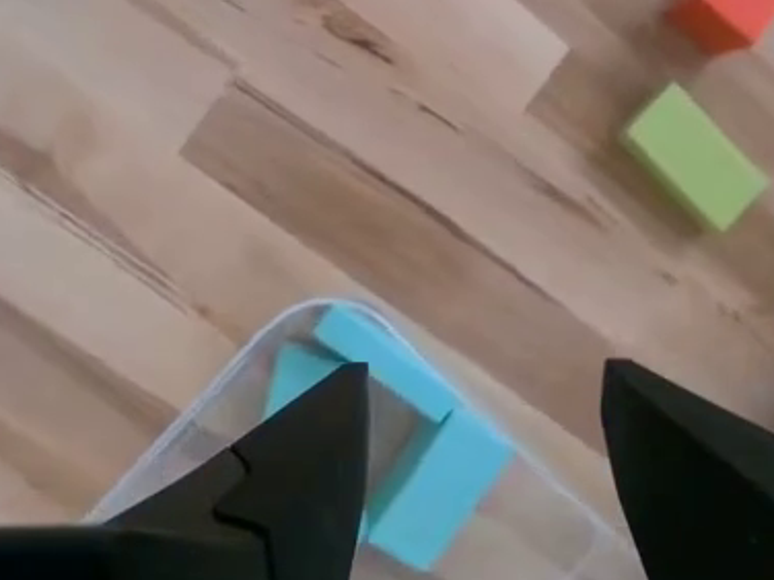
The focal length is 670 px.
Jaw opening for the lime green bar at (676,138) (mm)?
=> Somewhere near 32 millimeters.
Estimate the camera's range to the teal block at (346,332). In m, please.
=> Looks like 0.261 meters.
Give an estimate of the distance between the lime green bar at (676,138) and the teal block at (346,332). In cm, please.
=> It's about 15.5 centimeters.
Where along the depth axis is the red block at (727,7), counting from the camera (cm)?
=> Somewhere near 25.3 centimeters.
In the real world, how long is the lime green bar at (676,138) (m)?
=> I'd guess 0.060 meters.
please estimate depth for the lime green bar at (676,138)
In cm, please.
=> 27.3 centimeters, roughly.
